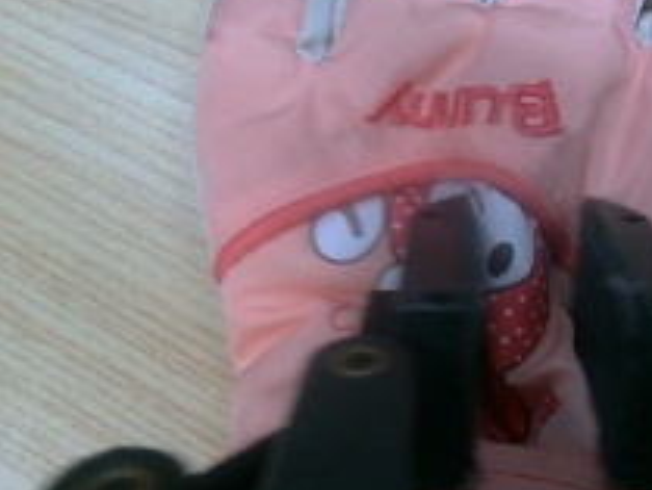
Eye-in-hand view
Input: What's the camera depth reading for the surface at x=7, y=457? I need it in millimeters.
Output: ~122 millimeters
Input: How much distance lies between the surface at x=329, y=276 and the surface at x=160, y=441, point to point? I need it in millimeters.
Output: ~47 millimeters
Input: Estimate the distance that separates the surface at x=634, y=369 and the surface at x=272, y=107. I need it in millimeters.
Output: ~61 millimeters
Input: What distance is the surface at x=503, y=123 from the camera at? I need it in millimeters.
Output: ~96 millimeters
Input: Who's closer to the camera, the surface at x=272, y=107 or the surface at x=160, y=441?
Output: the surface at x=272, y=107
Input: Tell me which of the surface at x=634, y=369 and the surface at x=329, y=276 sits nearer to the lens.
Output: the surface at x=634, y=369
Input: Camera-to-surface at x=235, y=310 range? I need it in millimeters.
Output: ~99 millimeters
Input: Estimate how far the surface at x=7, y=457 lies from the surface at x=235, y=310 in the physical scene. I need it in millimeters.
Output: ~51 millimeters
